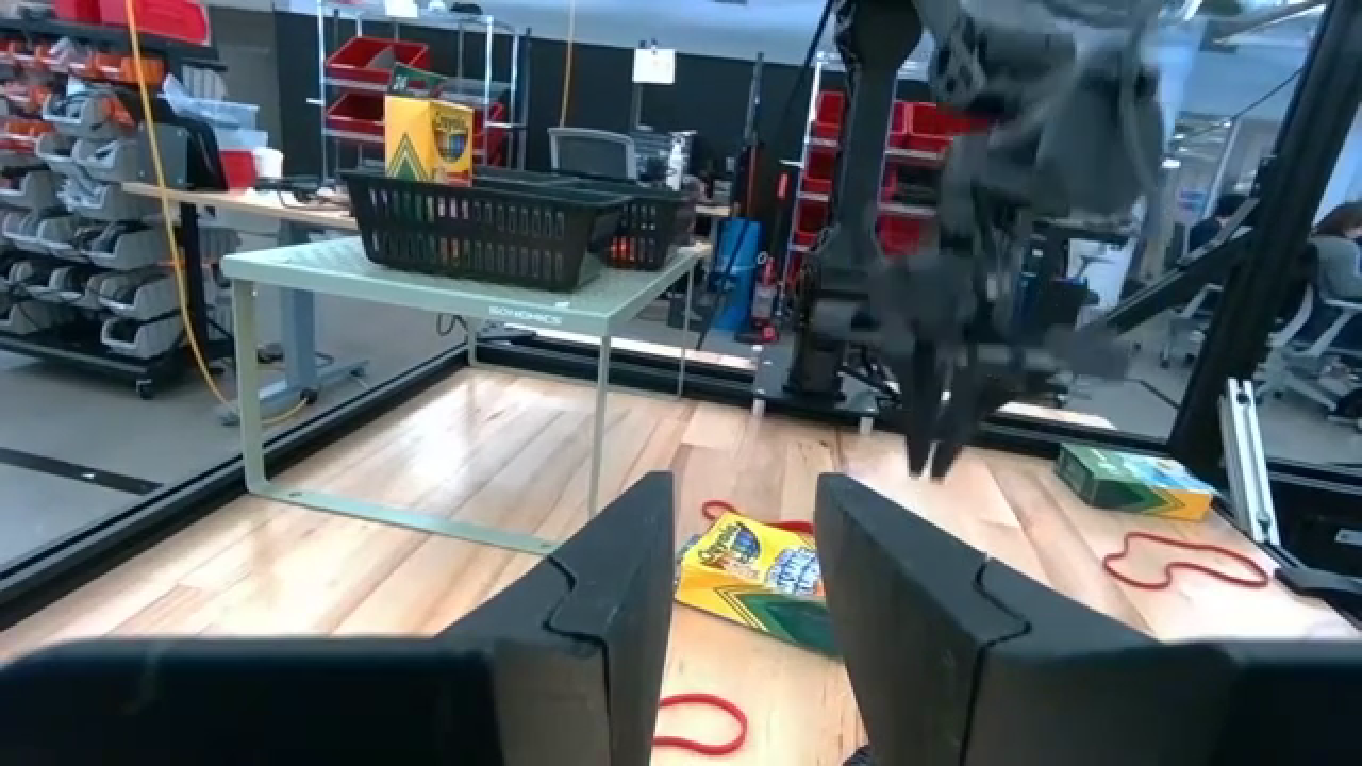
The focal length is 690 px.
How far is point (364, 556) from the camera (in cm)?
39.1
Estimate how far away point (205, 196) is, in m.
2.04
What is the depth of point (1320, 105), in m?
0.55
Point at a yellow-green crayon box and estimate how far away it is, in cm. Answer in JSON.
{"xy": [1128, 481], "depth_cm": 57.3}
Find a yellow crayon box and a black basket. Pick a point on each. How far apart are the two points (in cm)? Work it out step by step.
Yellow crayon box: at (750, 577), depth ≈ 37.7 cm
Black basket: at (503, 235), depth ≈ 39.3 cm
Offset across the image ≈ 23.7 cm
Depth offset = 39.3 - 37.7 = 1.6 cm
Distance = sqrt(offset across the image^2 + depth offset^2) = sqrt(23.7^2 + 1.6^2) = 23.8 cm
